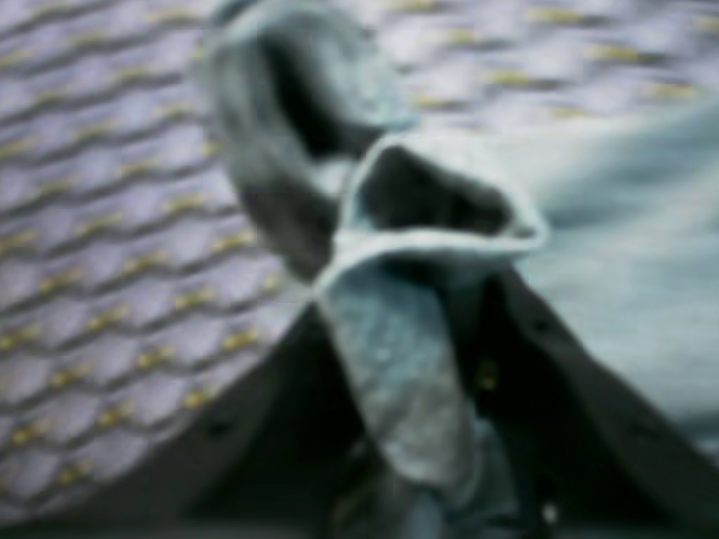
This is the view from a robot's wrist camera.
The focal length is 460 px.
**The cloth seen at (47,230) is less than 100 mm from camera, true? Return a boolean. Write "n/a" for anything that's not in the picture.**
False

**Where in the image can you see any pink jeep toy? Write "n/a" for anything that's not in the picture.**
n/a

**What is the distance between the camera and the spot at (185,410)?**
Approximately 199 mm.

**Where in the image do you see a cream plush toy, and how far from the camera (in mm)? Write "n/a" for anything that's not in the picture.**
n/a

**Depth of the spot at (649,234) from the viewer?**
Approximately 140 mm.

